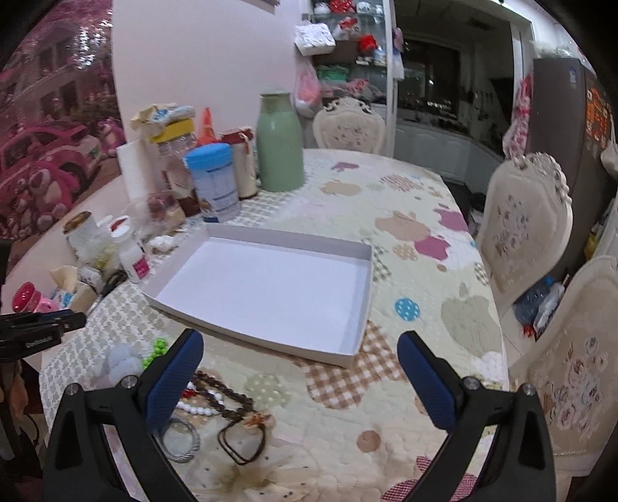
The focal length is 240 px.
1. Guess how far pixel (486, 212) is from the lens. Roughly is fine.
around 29in
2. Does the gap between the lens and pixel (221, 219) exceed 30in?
no
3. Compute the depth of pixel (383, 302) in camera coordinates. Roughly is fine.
around 13in
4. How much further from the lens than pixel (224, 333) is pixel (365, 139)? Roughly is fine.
around 43in
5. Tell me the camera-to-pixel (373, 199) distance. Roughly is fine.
around 23in
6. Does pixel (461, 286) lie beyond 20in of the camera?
no
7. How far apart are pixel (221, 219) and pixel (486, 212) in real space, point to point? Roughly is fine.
around 39in
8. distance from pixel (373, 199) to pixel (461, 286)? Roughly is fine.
around 13in
